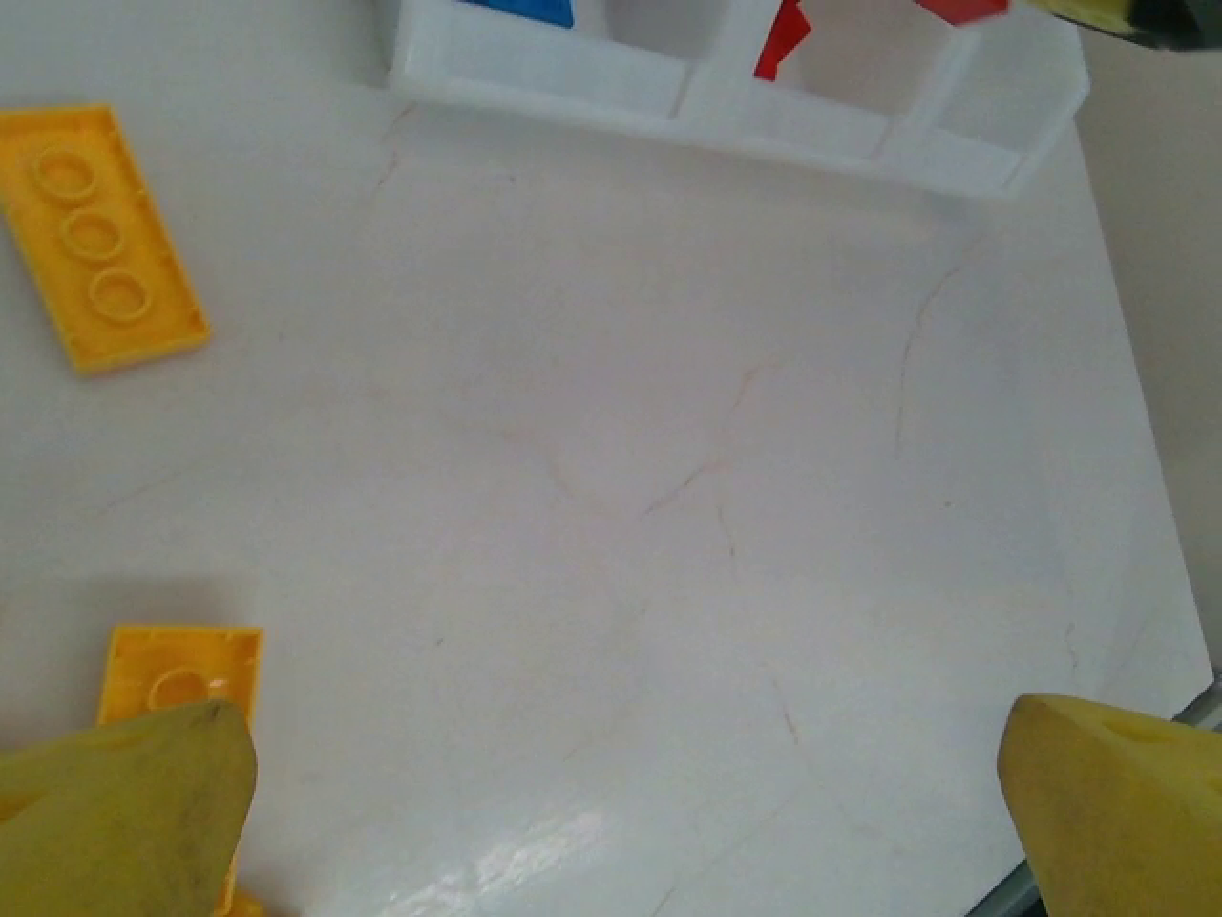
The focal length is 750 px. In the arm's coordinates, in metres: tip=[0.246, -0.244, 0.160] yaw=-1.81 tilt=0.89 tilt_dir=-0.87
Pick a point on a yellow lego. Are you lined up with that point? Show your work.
Yellow lego: at (96, 247)
Where the gripper would land, going straight down: (321, 682)
Offset right in the picture ≈ -0.066 m
Offset up in the picture ≈ 0.109 m
Picture right, in the arm's axes = (cos(yaw), sin(yaw)) = (cos(-1.81), sin(-1.81)) = (-0.237, -0.972)
Picture up, in the arm's axes = (-sin(yaw), cos(yaw)) = (0.972, -0.237)
Move = offset right × picture right + offset up × picture up = -0.066 × (-0.237, -0.972) + 0.109 × (0.972, -0.237) = (0.122, 0.038) m
Target = tip + move = (0.246, -0.244) + (0.122, 0.038) = (0.368, -0.206) m
Distance to move = √(0.122² + 0.038²) = 0.128 m
Lined up (within 0.02 m)? 0.128 ≥ 0.02, so no
